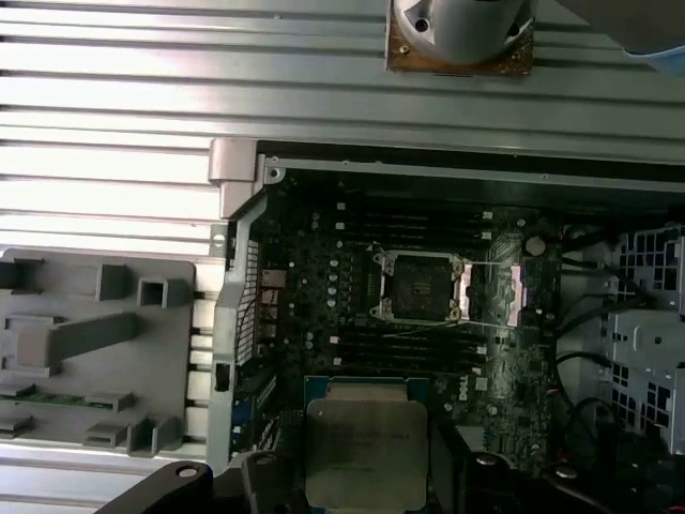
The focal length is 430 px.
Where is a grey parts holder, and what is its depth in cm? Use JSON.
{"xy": [96, 327], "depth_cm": 39.8}
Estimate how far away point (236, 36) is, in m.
0.48
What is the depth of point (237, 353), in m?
0.30
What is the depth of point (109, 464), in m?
0.47
